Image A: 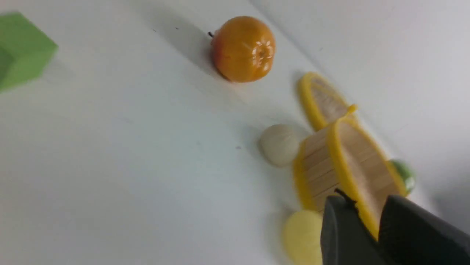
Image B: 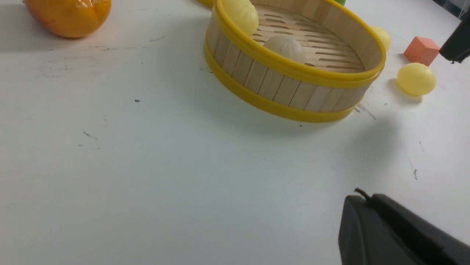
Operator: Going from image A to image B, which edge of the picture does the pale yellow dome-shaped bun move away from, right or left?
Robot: left
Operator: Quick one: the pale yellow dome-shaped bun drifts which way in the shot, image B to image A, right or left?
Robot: left
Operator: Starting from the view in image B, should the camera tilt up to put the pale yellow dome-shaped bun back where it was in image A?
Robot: yes
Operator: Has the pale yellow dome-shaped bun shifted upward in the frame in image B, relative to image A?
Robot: yes
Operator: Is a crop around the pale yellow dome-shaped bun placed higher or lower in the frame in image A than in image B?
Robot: lower
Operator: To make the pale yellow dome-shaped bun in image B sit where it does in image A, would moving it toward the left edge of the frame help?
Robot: yes
